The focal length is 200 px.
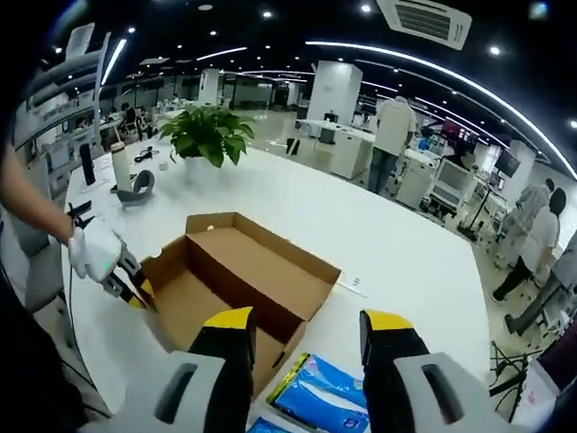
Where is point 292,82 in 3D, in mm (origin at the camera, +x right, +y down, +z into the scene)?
(43, -4396, 5452)

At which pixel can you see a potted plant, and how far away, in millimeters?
[208,133], 597 millimeters

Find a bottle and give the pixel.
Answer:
(123, 167)

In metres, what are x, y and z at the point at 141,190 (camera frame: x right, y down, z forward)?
(-0.584, -0.108, 0.623)

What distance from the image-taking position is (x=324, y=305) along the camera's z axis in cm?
38.4

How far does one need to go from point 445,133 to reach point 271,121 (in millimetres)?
4628

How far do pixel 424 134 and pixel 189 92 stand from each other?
324.12 inches

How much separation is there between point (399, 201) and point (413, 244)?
2497mm

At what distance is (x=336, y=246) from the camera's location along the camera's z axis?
21.53 inches

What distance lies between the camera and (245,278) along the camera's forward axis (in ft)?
1.028

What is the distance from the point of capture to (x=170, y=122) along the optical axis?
0.594 meters

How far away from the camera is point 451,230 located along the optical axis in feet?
7.592

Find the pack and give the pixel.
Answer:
(321, 395)

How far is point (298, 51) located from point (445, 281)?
234.75 inches

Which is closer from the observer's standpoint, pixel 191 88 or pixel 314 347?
pixel 314 347

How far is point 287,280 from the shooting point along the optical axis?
36.3cm

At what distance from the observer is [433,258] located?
1.825ft

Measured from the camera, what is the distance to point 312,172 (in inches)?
39.74

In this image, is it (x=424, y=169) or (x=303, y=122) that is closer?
(x=424, y=169)

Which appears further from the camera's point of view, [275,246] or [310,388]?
[275,246]
